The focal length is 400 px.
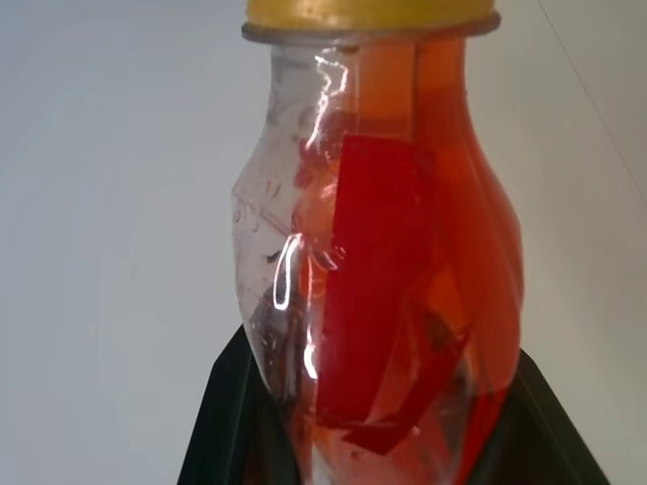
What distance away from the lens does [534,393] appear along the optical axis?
6.8cm

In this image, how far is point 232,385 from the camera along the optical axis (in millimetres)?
65

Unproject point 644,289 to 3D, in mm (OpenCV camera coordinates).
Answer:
(193, 27, 236)

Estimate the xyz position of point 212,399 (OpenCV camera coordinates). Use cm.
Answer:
(-1.8, 2.5, 6.4)

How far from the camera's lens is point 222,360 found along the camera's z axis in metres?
0.071

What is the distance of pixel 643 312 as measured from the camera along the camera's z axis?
0.239 meters

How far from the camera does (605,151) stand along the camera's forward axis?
0.239 m

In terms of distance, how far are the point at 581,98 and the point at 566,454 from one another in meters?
0.254

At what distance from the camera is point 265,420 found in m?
0.065

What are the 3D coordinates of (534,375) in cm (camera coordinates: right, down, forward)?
(4.0, 2.5, 7.5)

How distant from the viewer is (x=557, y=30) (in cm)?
24.7

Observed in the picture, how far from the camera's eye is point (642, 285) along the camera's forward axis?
0.775 ft

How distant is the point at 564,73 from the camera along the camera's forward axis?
0.817 ft
